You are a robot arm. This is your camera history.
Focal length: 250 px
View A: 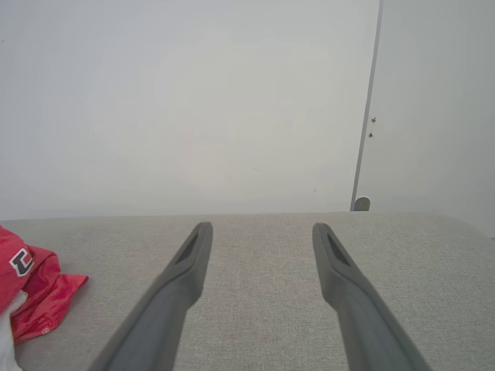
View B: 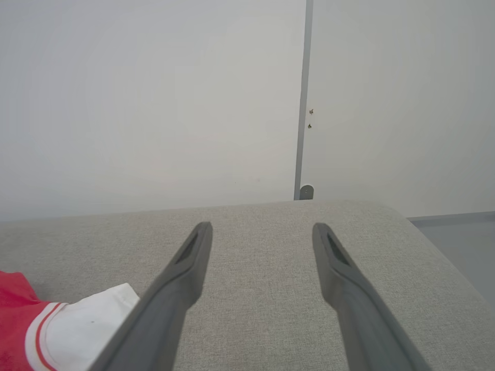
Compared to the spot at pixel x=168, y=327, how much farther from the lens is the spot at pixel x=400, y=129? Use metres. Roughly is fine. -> 0.61 m
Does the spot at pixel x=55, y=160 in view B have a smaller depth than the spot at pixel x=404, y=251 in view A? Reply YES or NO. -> NO
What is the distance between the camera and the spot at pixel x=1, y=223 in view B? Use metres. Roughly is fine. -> 0.50 m
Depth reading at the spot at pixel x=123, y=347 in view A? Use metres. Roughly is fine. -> 0.06 m
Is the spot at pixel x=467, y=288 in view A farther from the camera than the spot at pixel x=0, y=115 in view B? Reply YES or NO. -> NO
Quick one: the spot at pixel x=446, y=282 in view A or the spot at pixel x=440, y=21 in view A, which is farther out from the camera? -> The spot at pixel x=440, y=21 in view A
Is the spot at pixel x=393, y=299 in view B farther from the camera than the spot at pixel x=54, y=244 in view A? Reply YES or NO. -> NO
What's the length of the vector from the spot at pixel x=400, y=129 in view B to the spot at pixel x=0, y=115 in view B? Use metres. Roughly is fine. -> 0.95 m
